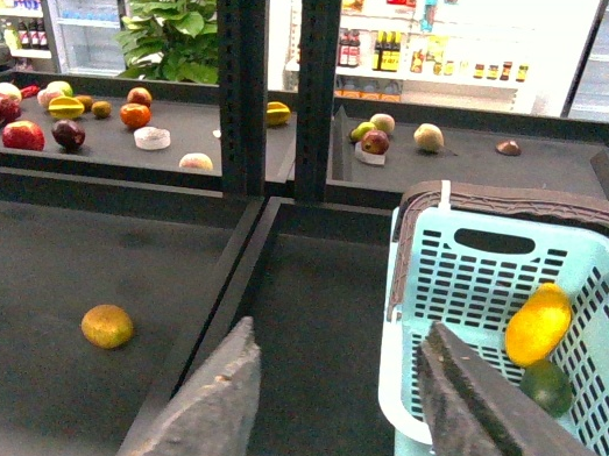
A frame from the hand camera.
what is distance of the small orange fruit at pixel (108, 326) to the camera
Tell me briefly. Approximately 0.658 m.
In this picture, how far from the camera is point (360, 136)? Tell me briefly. The camera is 1.457 m from point (360, 136).
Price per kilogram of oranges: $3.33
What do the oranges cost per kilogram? The oranges cost $3.33 per kilogram.
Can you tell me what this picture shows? A gripper's blurry fingers reach into a scene with dark, mostly empty display bins, a light mint-coloured basket holding a yellow-orange item and a dark green one, and more fruit-like items and bottles on shelves behind.
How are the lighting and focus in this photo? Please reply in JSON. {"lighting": "bright, especially in the background", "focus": "mostly clear scene, with the gripper fingers in the foreground blurred"}
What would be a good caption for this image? A gripper hovers over a produce display beside a pale basket.
